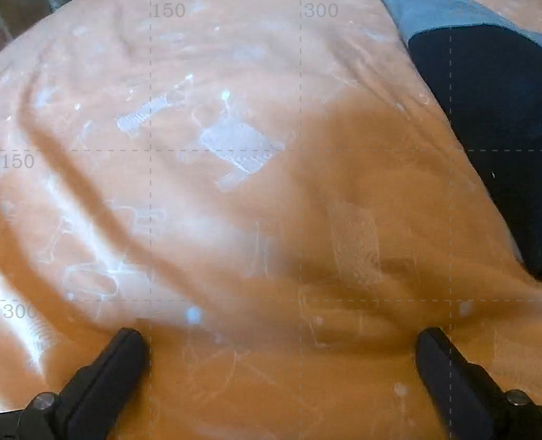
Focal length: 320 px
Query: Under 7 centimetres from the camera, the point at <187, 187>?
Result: No.
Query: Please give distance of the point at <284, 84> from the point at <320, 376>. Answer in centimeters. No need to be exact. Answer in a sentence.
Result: The Euclidean distance from the point at <284, 84> to the point at <320, 376> measures 17 centimetres.
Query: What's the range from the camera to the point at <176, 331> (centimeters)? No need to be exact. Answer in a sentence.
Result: From the viewpoint of this photo, the point at <176, 331> is 12 centimetres away.
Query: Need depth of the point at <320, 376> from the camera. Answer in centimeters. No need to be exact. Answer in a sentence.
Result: The camera's distance to the point at <320, 376> comes out to 10 centimetres.
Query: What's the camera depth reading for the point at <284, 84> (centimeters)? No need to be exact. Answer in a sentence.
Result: The point at <284, 84> sits 20 centimetres from the camera.
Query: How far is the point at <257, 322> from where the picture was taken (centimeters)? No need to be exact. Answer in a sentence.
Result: From the look of it, the point at <257, 322> is 11 centimetres from the camera.
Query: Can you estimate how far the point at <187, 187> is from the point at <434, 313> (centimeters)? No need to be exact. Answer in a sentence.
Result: The point at <434, 313> and the point at <187, 187> sit about 12 centimetres from each other.
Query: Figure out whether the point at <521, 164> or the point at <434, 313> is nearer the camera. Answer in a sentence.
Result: Weighing the point at <434, 313> against the point at <521, 164> for camera distance, the nearer is the point at <434, 313>.
